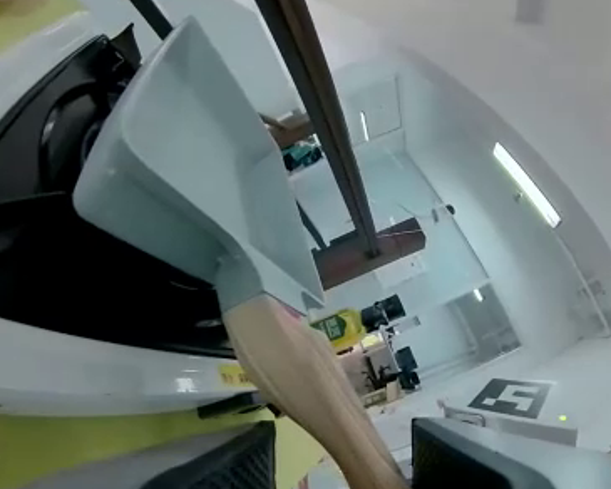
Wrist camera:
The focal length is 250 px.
### What's the length of the vector from the point at (x=492, y=283) to the point at (x=464, y=317) in metres?
3.56 m

### Is the distance from the camera to the point at (x=492, y=283) smaller than the distance from the camera to the point at (x=464, y=317)? True or false?
true

### Roughly how far is the point at (x=424, y=409) from the point at (x=554, y=223) in the actual scene in metres?
2.32 m

### Distance of the point at (x=554, y=223) from the lens in metres?
1.92 m

### The point at (x=538, y=208) — depth in metres?
2.16 m

### how far behind the point at (x=544, y=173), depth-wise, is the point at (x=508, y=303) in metres?
1.31 m

### How far is the point at (x=544, y=173) away from the point at (x=538, y=208) in metres?
1.46 m

